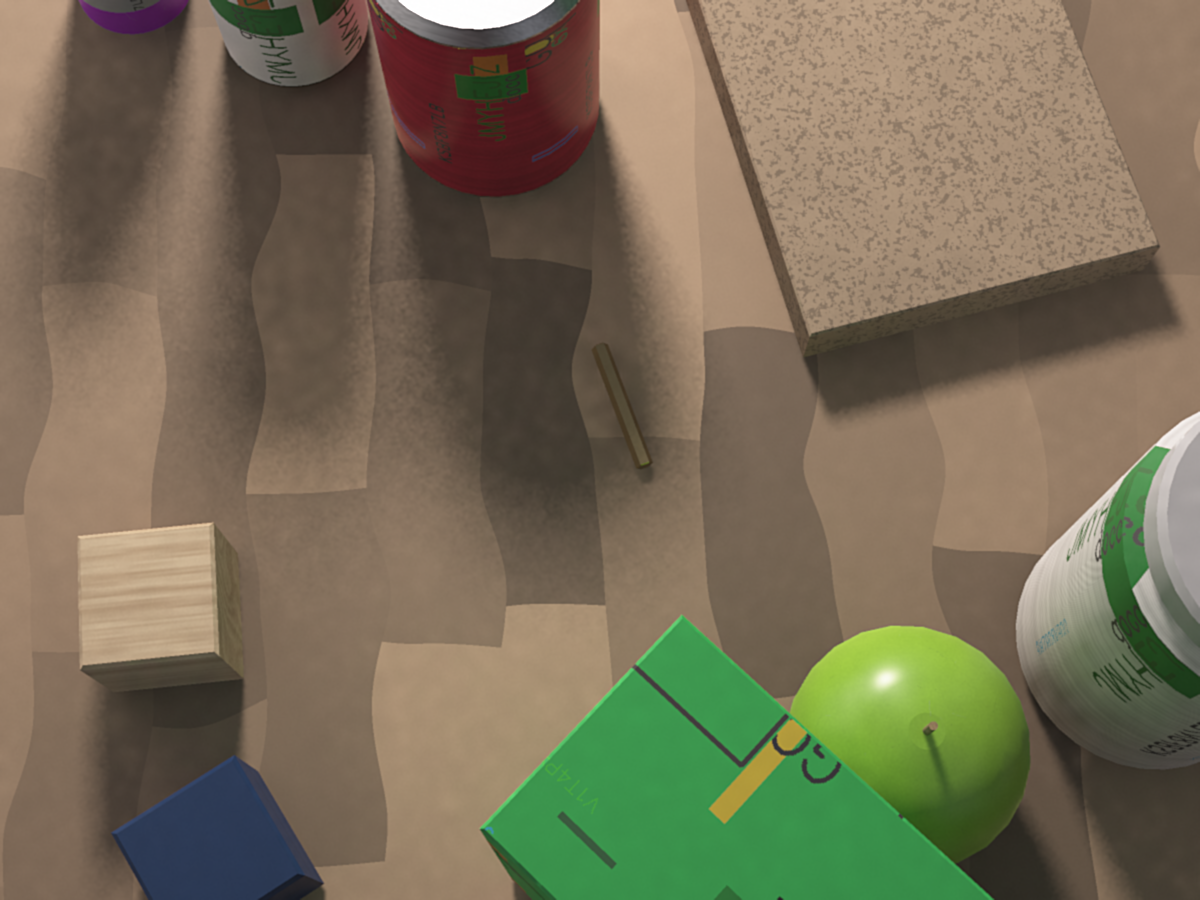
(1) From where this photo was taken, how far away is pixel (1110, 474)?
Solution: 59.3 cm
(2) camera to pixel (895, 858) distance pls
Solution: 38.7 cm
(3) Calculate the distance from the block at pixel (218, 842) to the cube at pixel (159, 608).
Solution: 7.3 cm
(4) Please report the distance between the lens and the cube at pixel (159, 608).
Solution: 53.5 cm
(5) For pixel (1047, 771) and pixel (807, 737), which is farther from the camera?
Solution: pixel (1047, 771)
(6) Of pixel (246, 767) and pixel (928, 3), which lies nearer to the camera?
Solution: pixel (246, 767)
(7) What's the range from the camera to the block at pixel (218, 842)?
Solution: 51.4 cm
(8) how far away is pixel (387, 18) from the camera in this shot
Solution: 52.7 cm
